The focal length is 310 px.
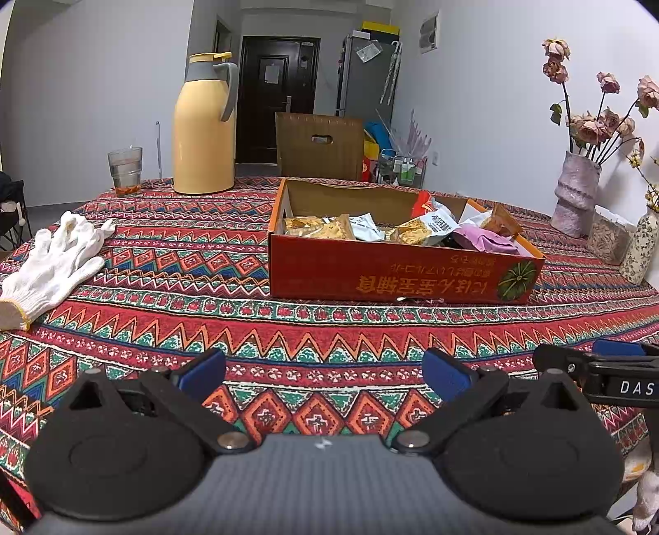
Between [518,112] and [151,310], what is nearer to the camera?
[151,310]

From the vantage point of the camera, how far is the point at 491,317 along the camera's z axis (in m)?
0.31

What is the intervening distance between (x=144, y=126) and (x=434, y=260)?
2977 mm

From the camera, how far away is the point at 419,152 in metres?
2.20

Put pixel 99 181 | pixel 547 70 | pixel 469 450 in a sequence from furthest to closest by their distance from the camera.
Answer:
pixel 99 181 > pixel 547 70 > pixel 469 450

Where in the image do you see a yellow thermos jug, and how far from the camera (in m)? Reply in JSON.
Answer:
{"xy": [204, 124], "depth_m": 0.533}

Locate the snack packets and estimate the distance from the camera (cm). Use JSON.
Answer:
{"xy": [367, 229], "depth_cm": 39.0}

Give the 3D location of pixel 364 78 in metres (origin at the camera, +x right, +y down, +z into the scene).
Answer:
(0.401, -1.983, 2.629)

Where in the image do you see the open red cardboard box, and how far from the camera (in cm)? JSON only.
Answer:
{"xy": [396, 276], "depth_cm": 30.3}

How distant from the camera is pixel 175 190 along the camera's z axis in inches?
24.24

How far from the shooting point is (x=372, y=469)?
0.166ft

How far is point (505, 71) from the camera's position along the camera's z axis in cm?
104.6

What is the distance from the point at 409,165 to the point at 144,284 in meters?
2.00

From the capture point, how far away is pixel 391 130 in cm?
284.4

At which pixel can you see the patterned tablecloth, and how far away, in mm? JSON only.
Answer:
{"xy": [288, 329], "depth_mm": 272}

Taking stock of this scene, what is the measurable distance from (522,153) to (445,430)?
1400 millimetres

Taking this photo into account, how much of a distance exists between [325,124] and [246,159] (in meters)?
3.83

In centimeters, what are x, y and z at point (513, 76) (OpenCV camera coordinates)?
(87.4, -92.2, 100.3)

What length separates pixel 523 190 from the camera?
1073 mm

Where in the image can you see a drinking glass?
(125,172)

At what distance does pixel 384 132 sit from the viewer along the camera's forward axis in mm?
2577

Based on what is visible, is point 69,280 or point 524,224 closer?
point 69,280
